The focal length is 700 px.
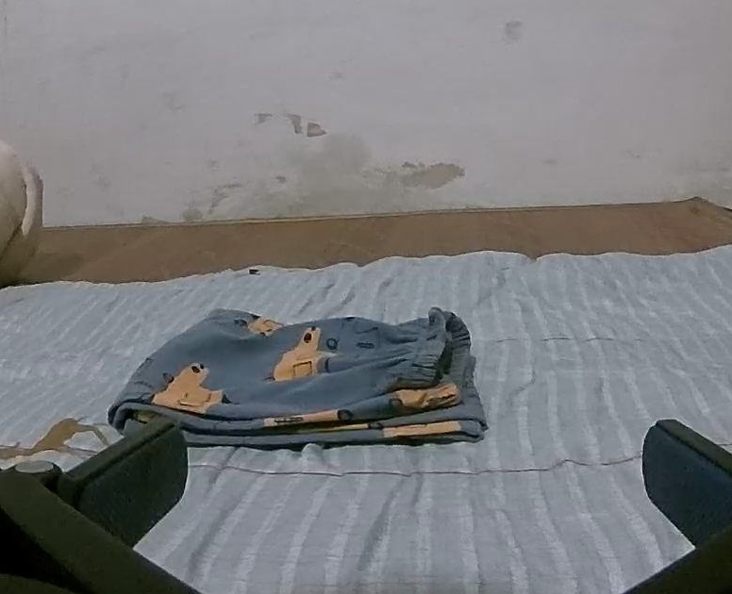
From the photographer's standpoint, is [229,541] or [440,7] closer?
[229,541]

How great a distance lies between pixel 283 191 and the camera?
69.08 inches

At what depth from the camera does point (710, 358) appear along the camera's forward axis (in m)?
0.503

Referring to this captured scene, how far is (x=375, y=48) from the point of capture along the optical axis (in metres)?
1.623

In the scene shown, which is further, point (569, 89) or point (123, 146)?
point (123, 146)

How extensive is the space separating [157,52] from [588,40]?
1093mm

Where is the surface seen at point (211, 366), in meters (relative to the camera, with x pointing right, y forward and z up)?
(-0.115, 0.515, -0.052)

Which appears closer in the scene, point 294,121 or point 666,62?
point 666,62

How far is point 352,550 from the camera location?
0.303 m

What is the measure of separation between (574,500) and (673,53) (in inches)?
58.88

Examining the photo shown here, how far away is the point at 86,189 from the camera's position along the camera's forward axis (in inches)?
72.67

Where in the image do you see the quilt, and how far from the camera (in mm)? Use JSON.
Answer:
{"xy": [690, 362], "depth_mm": 497}

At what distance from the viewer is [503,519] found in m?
0.323

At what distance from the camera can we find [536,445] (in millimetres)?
406

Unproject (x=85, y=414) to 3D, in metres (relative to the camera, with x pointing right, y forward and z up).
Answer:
(-0.212, 0.498, -0.090)

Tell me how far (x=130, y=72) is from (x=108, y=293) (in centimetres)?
109.2

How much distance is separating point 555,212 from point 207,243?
76.4 centimetres

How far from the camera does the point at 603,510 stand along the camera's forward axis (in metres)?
0.314
